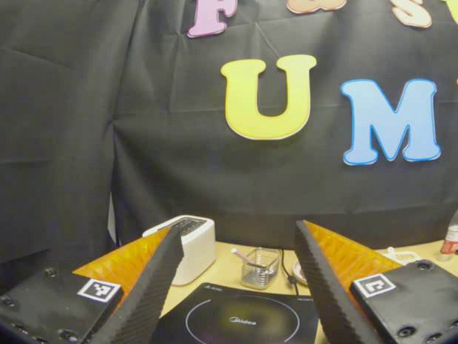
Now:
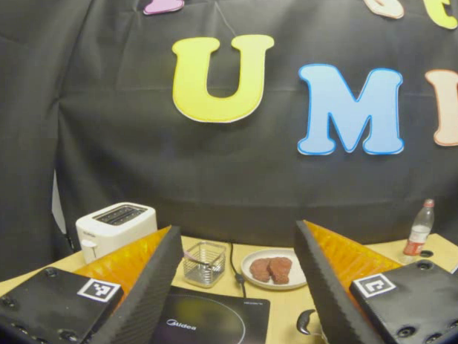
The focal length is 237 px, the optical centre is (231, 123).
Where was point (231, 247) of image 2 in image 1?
[282, 252]
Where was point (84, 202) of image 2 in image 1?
[141, 216]
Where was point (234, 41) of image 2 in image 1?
[279, 62]
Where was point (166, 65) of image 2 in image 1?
[216, 86]
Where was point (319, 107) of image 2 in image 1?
[362, 120]
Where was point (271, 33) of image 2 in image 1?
[312, 52]
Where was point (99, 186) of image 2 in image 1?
[155, 201]
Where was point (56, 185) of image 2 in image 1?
[112, 201]
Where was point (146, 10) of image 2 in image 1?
[190, 33]
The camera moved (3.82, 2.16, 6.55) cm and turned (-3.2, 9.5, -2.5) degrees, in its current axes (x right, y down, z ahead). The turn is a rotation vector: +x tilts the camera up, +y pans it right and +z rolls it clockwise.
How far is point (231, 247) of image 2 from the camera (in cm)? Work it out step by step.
In image 1: (282, 252)
Lens distortion: too large to triangulate
Depth by eye ≈ 69.3 cm
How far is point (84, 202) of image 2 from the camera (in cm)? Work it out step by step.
In image 1: (141, 216)
Lens distortion: too large to triangulate
Depth by eye ≈ 80.2 cm
